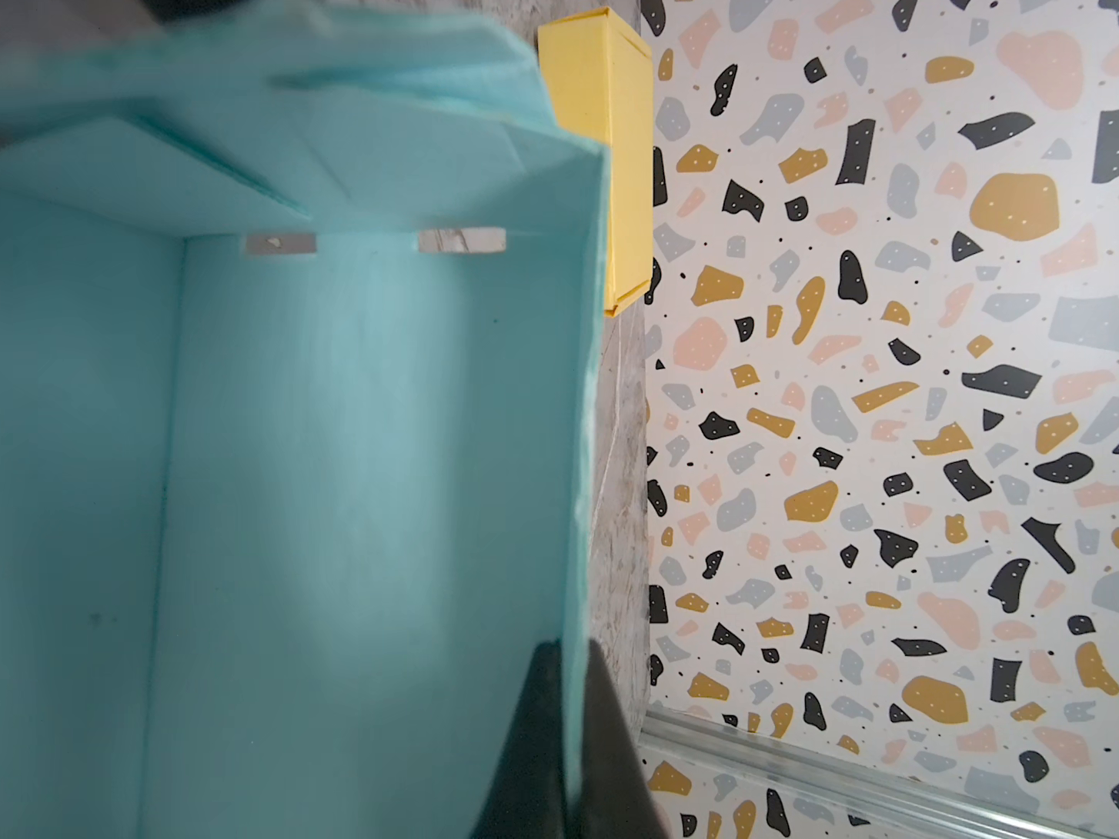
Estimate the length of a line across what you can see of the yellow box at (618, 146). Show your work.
True size ≈ 16.0 cm
Opposite edges: (582, 13), (651, 267)
Apparent size = √((651 − 582)² + (267 − 13)²) = 263 px
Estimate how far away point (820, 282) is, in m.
0.52
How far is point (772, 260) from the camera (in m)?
0.53
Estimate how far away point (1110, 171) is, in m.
0.43
